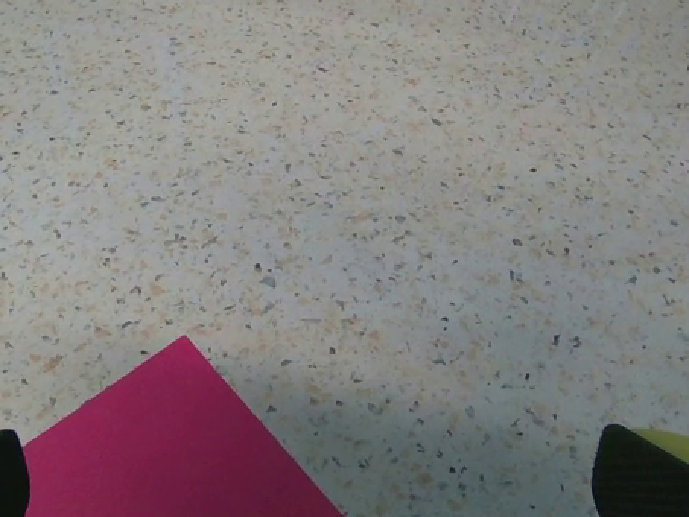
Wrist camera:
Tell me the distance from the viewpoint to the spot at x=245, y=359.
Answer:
~7.1in
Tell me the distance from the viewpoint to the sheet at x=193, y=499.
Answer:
~6.1in
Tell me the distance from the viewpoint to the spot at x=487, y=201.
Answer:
~9.1in
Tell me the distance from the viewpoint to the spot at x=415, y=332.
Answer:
~7.6in
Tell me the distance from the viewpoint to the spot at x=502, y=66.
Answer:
~11.2in
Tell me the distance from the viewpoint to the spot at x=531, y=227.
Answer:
~8.9in
